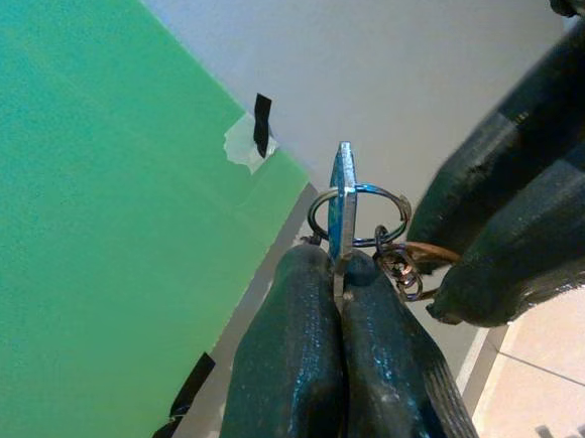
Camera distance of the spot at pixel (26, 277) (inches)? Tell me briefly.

10.8 in, roughly.

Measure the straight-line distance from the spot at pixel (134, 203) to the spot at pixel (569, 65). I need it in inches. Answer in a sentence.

I'd say 11.4 in.

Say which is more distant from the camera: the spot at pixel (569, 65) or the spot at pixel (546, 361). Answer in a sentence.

I think the spot at pixel (546, 361).

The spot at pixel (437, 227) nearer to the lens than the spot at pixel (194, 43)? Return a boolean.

True

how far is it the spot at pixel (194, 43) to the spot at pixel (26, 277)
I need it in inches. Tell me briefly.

8.5 in or so.

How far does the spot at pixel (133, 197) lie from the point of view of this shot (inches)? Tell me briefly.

Somewhere near 12.3 in.

